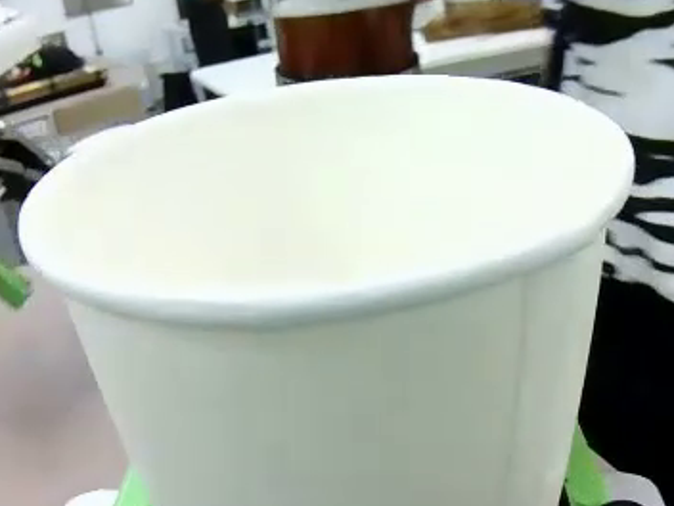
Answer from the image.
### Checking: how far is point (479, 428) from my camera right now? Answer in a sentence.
The range from the camera to point (479, 428) is 77 millimeters.

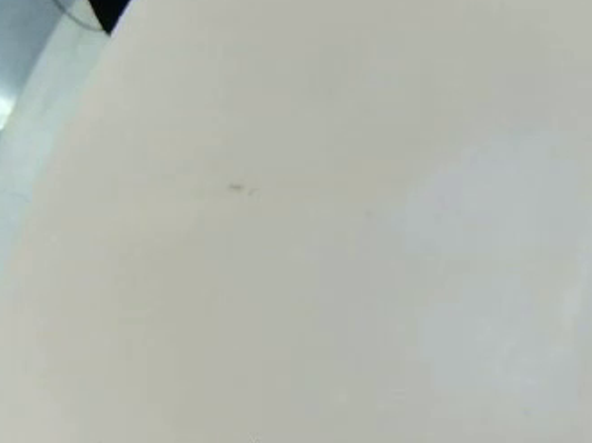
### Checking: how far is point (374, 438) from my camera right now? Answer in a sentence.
The range from the camera to point (374, 438) is 361 millimeters.

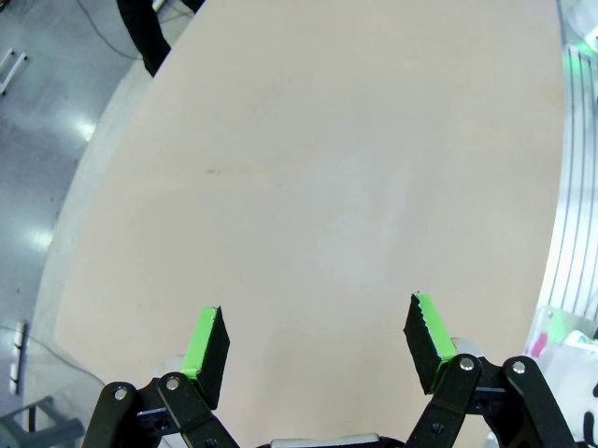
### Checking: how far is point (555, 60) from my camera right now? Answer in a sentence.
The range from the camera to point (555, 60) is 376 millimeters.

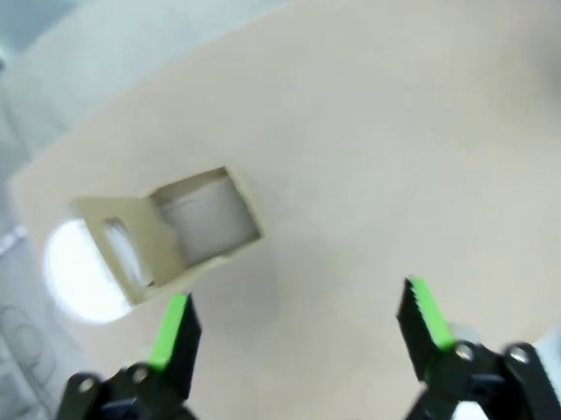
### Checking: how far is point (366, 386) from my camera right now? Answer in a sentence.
The range from the camera to point (366, 386) is 430 millimeters.

